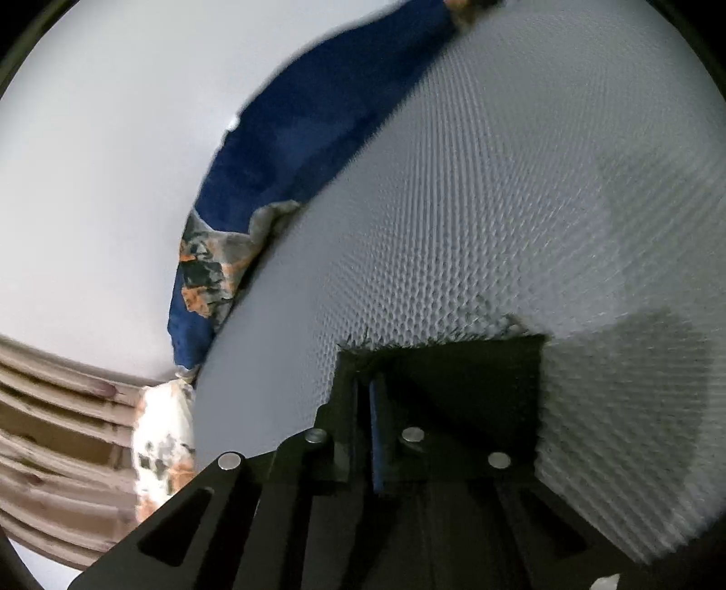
The point at (x=591, y=341) has a depth from the camera of 8cm.
In camera coordinates, the point at (x=523, y=149) has a depth of 11cm.
A straight line from the point at (x=576, y=214) to the point at (x=591, y=341) would be 5cm long.
For the point at (x=442, y=132) versus the point at (x=125, y=373), the deeper object is the point at (x=125, y=373).
The depth of the point at (x=402, y=493) is 6cm.
